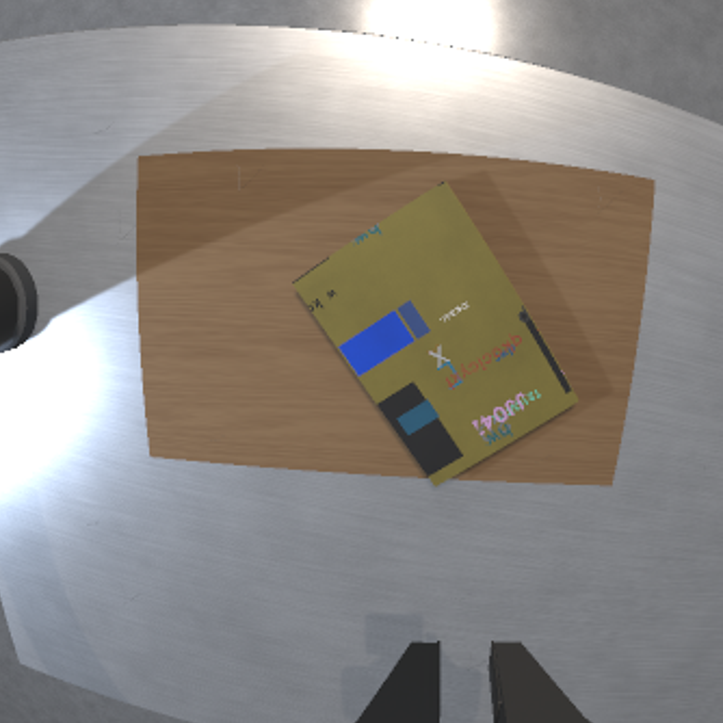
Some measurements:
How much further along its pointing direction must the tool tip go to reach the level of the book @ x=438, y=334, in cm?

Approximately 28.6 cm.

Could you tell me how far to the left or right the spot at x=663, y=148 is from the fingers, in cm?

Just about 16.9 cm right.

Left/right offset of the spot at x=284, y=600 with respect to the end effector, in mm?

From here, 143 mm left.

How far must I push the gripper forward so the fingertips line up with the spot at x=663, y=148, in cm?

The spot at x=663, y=148: 30.9 cm.

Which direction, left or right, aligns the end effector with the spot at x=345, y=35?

Confirmed: left.

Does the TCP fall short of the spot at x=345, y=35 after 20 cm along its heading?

Yes.

